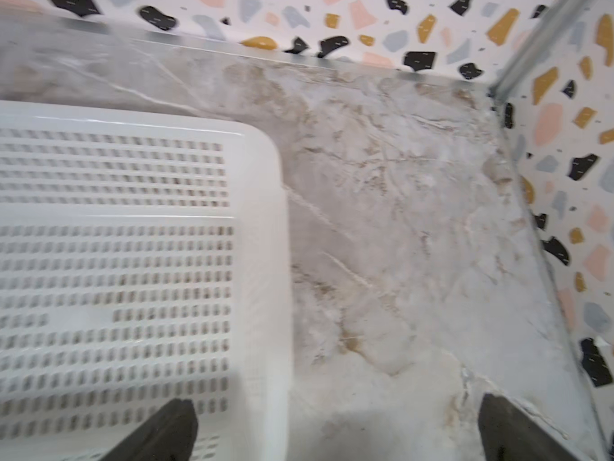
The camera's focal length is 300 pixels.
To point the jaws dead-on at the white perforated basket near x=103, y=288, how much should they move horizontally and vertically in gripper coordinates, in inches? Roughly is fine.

Left by 9 in, down by 3 in.

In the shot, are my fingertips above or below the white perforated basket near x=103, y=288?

Below.

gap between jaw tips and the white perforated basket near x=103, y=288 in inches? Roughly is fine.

11 in.

